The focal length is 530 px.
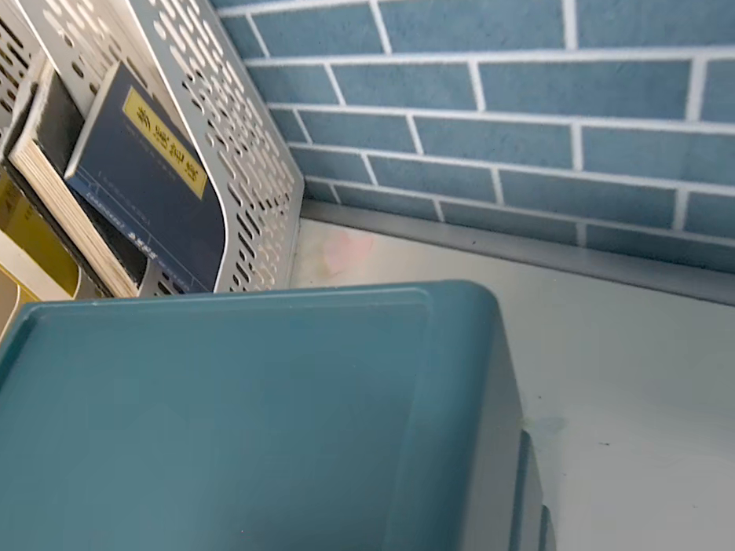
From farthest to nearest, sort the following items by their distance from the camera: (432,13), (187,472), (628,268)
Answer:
1. (628,268)
2. (432,13)
3. (187,472)

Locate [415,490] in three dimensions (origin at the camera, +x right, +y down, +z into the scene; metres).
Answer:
(0.010, 0.041, 0.105)

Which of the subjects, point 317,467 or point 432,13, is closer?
point 317,467

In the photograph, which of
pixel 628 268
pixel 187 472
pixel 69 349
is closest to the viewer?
pixel 187 472

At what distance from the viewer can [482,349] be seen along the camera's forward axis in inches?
5.01

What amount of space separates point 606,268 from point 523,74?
0.148m

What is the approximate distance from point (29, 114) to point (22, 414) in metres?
0.277

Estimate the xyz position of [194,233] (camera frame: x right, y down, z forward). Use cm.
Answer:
(-14.4, -3.0, 43.7)

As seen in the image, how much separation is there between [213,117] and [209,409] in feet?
1.103

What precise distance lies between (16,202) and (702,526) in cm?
52.0

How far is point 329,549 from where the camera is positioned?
4.04 inches

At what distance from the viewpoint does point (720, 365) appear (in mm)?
336

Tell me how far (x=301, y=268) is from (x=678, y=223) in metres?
0.299

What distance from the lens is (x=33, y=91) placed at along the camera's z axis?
1.268 ft

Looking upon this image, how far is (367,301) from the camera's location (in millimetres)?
142

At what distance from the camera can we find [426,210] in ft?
1.686

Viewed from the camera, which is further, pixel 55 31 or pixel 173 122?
pixel 173 122

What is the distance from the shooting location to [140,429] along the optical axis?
146mm

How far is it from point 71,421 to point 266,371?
73 mm

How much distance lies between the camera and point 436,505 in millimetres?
102

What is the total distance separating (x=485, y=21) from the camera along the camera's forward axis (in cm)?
35.9

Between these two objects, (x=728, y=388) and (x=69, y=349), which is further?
(x=728, y=388)

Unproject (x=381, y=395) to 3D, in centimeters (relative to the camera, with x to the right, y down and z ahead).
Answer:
(0.3, 2.7, 12.3)
